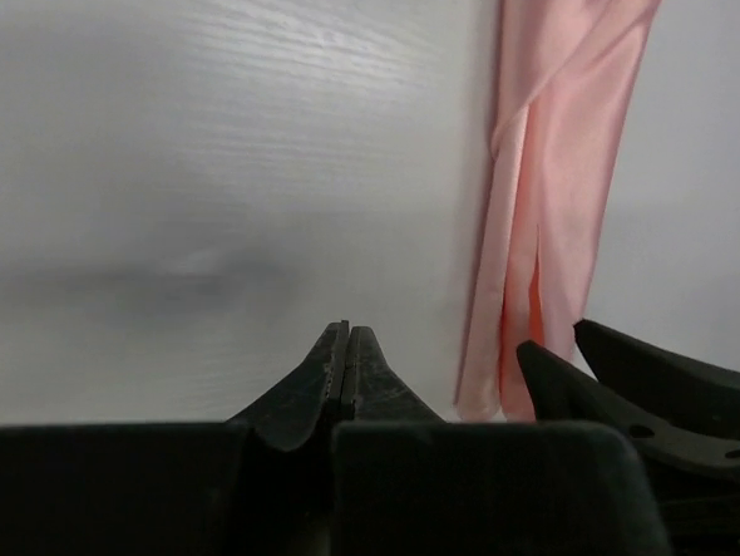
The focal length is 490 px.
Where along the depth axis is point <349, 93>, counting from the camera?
~182 millimeters
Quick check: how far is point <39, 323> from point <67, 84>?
~73 millimeters
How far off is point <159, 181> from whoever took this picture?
~157 millimeters
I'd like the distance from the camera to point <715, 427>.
~200 millimeters
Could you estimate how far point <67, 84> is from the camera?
~134 millimeters
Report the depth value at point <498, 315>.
~257 millimeters
